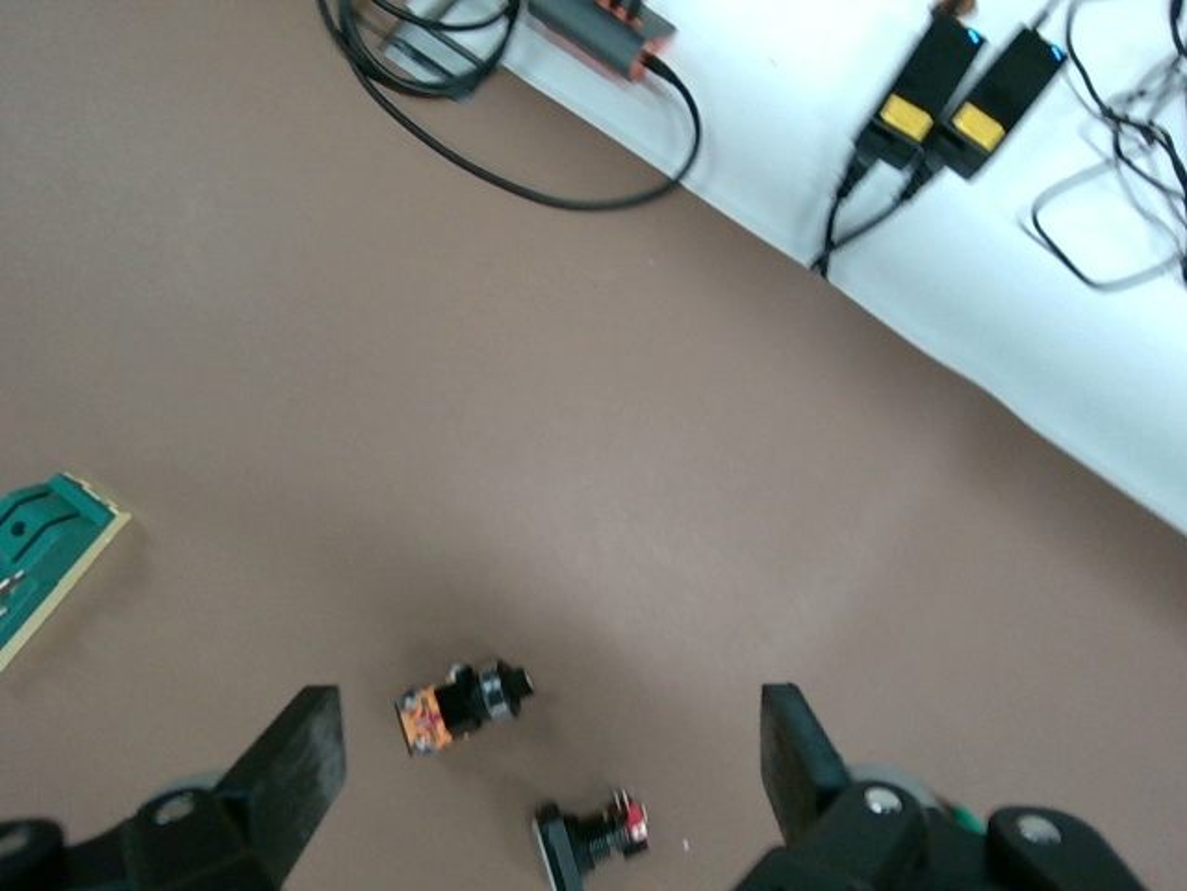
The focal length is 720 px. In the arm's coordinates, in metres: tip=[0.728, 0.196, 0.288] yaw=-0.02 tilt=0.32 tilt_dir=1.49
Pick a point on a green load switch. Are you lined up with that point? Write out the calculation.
Green load switch: pixel (60, 524)
Spot straight below the gripper: (569, 637)
Gap right in the image ≈ -0.297 m
Gap up in the image ≈ 0.070 m
Image right, in the arm's axes = (cos(yaw), sin(yaw)) = (cos(-0.02), sin(-0.02)) = (1.000, -0.020)
Image up, in the arm's axes = (-sin(yaw), cos(yaw)) = (0.020, 1.000)
Move = gap right × image right + gap up × image up = -0.297 × (1.000, -0.020) + 0.070 × (0.020, 1.000) = (-0.296, 0.076) m
New position = tip + move = (0.728, 0.196) + (-0.296, 0.076) = (0.432, 0.272) m
Length of the move = √((-0.296)² + 0.076²) = 0.306 m
Lined up (within 0.02 m)? 0.306 ≥ 0.02, so no
